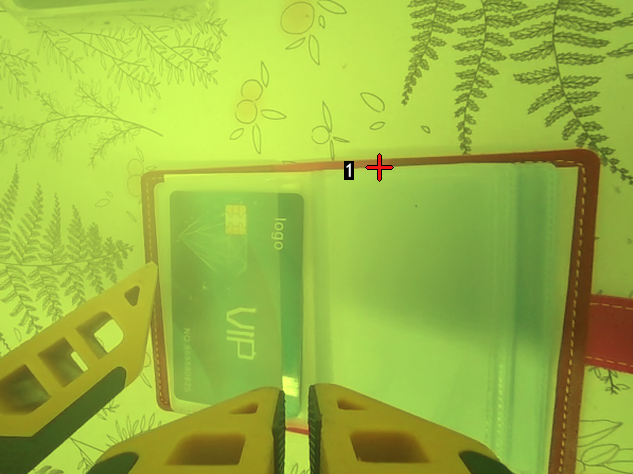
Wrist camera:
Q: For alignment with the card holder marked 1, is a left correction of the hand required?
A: no
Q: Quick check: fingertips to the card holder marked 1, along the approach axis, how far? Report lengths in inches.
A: approximately 2.8 inches
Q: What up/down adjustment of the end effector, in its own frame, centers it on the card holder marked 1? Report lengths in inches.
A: up 1.4 inches
